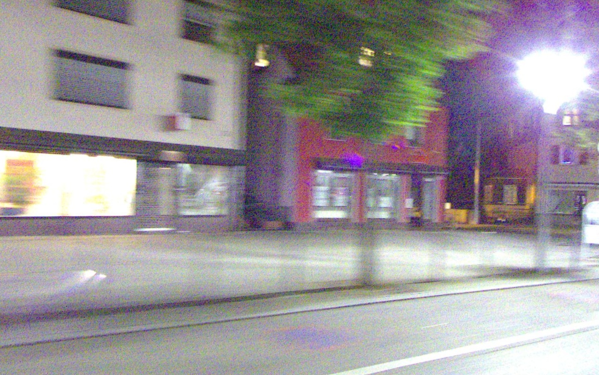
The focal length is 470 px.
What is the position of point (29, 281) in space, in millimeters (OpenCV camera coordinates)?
(-4495, 1497, 7413)

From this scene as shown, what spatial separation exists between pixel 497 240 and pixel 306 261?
1171cm

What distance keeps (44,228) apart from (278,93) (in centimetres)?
964

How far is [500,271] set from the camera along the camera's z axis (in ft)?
35.7

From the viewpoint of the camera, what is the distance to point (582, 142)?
15.9m

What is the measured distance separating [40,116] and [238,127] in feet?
25.1

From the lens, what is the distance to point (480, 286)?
28.7ft

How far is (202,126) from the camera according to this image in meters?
17.9

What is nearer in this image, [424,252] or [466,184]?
[424,252]

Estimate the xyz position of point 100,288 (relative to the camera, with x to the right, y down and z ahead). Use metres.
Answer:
(-3.06, 1.48, 6.94)

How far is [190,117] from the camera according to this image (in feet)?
57.3

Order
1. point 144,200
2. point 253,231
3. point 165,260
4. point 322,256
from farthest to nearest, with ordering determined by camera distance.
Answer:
point 253,231 > point 144,200 > point 322,256 > point 165,260

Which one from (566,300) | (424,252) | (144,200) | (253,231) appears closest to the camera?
(566,300)

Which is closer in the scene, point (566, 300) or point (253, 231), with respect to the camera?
point (566, 300)

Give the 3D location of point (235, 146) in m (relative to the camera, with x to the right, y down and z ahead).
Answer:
(-2.60, -1.59, 18.88)

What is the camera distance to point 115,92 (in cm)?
1546

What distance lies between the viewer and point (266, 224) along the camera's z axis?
20.6 m

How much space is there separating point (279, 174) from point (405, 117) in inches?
536

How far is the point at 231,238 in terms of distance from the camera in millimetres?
15529

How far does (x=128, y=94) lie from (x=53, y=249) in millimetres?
6557

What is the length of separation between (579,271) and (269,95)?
7.98 m

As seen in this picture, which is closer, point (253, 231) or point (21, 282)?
point (21, 282)

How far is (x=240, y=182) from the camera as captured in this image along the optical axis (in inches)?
920
